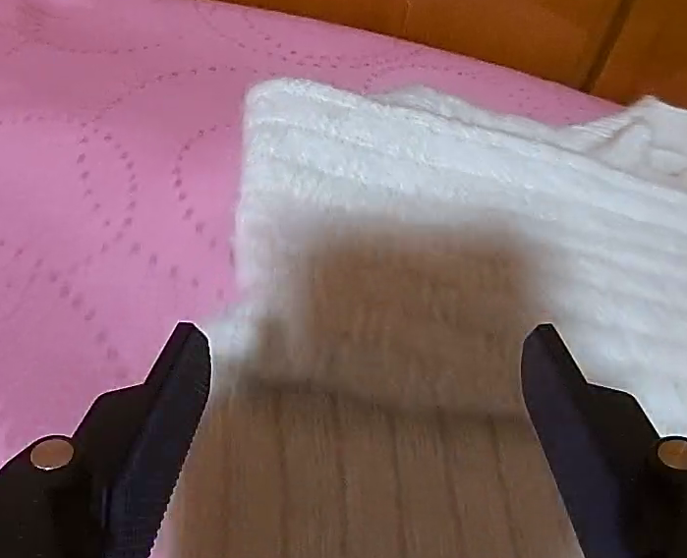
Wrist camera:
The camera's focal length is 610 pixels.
Guess how far the point at x=642, y=300 is from the lens. I need it in cm. Answer: Roughly 20.2 cm.
Estimate, in the real 3D scene, the distance from the point at x=606, y=274 to the point at x=467, y=104. I need it in cm. Answer: 11.4 cm or so.
Work out which of the point at x=234, y=328 and the point at x=381, y=160 is closer to the camera. Answer: It's the point at x=234, y=328.
How much distance separates the camera from the point at x=221, y=231? I need it in cm. Answer: The camera is 23.2 cm from the point at x=221, y=231.
Camera-wise, the point at x=467, y=104 or the point at x=146, y=316, which is closer? Answer: The point at x=146, y=316 is closer to the camera.
